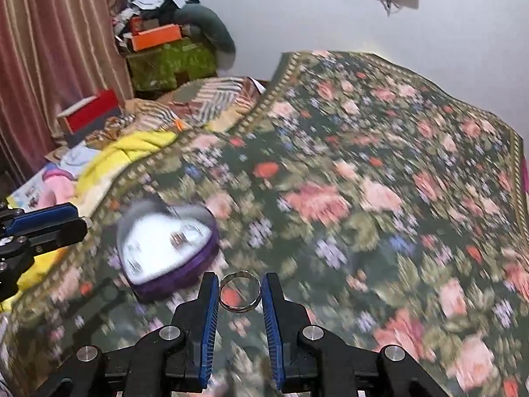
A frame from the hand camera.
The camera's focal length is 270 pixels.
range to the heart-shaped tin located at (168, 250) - 23.7 centimeters.
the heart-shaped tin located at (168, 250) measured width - 9.7 centimeters.
